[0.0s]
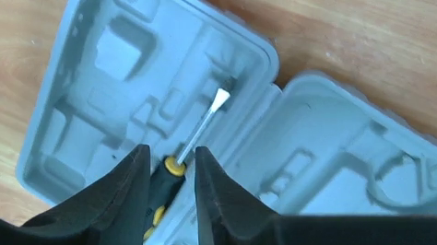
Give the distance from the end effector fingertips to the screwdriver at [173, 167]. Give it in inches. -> 4 in
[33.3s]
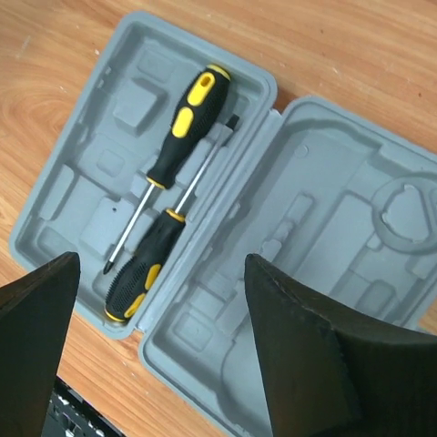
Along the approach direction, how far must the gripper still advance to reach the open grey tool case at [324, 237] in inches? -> 2 in
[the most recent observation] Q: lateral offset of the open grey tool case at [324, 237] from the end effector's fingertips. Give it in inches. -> 4 in right
